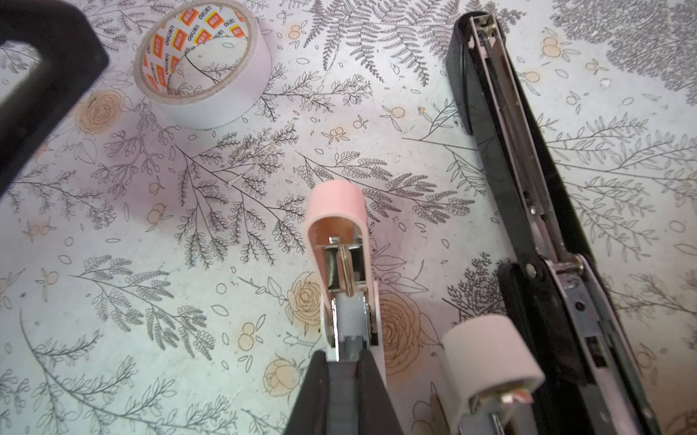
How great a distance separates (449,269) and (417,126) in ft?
0.283

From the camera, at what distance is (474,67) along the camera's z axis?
0.147 meters

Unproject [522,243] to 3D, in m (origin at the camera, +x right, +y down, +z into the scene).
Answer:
(0.081, 0.011, 0.124)

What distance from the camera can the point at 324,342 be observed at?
13.9cm

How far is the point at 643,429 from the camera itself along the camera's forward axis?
3.75 inches

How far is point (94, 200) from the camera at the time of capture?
0.181 m

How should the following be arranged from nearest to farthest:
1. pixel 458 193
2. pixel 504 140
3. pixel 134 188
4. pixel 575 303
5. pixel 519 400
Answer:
pixel 519 400, pixel 575 303, pixel 504 140, pixel 458 193, pixel 134 188

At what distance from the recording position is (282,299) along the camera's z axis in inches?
5.83

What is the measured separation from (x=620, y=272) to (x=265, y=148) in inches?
8.26

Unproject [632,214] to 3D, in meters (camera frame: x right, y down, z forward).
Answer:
(0.150, -0.001, 0.142)

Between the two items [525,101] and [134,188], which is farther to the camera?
[134,188]

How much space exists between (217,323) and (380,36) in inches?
8.38

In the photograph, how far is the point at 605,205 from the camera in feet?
0.474

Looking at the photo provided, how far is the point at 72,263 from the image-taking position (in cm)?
16.9

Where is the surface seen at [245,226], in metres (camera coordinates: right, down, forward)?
(-0.064, 0.005, 0.163)

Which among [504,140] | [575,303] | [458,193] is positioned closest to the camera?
[575,303]

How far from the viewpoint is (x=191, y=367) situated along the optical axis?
0.143 m

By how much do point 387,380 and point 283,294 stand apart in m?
0.068

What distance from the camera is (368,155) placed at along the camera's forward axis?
0.553 feet

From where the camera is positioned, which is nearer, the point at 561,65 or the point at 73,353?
the point at 73,353

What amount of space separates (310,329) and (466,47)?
17.3 centimetres

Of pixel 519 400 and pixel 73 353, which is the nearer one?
pixel 519 400

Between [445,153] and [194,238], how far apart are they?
165mm
